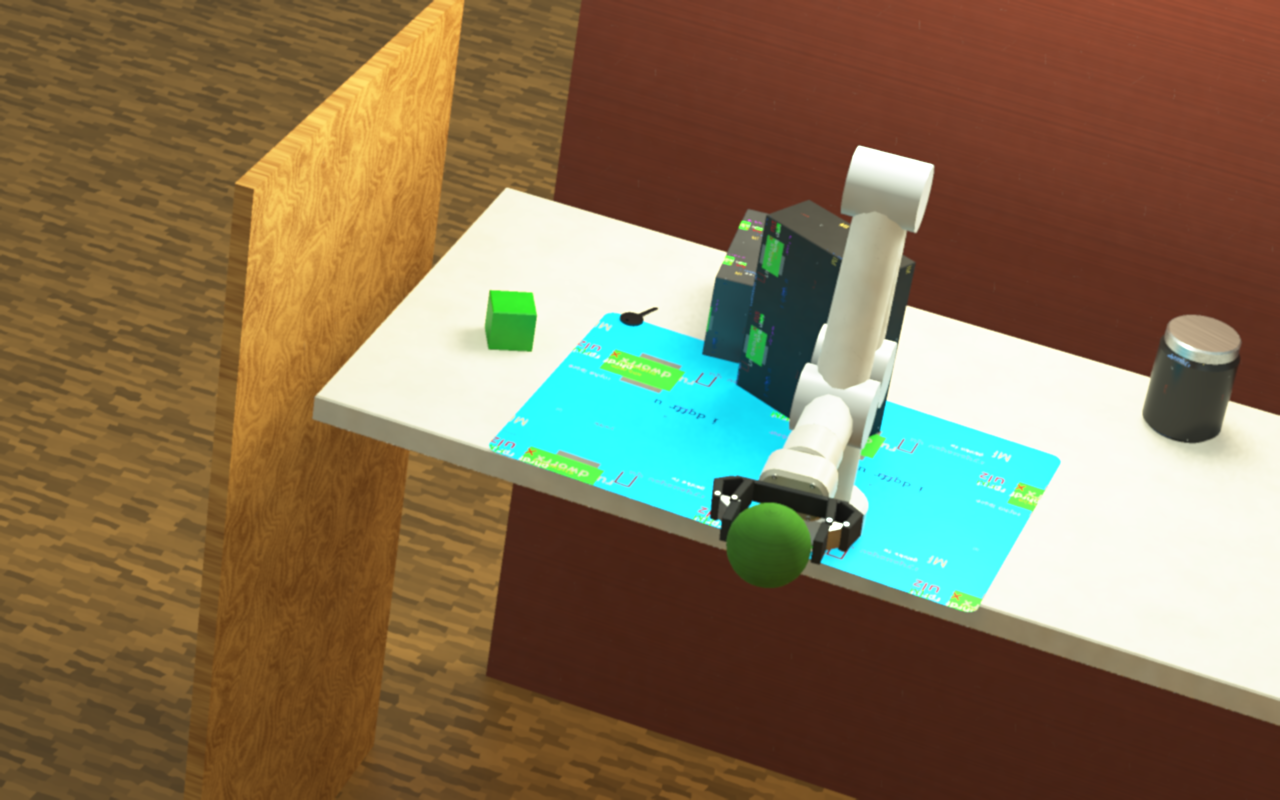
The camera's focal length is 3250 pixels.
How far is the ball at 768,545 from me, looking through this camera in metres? Around 2.71 metres
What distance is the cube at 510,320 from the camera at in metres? Around 3.27 metres
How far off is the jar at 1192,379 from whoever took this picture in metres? Around 3.27 metres
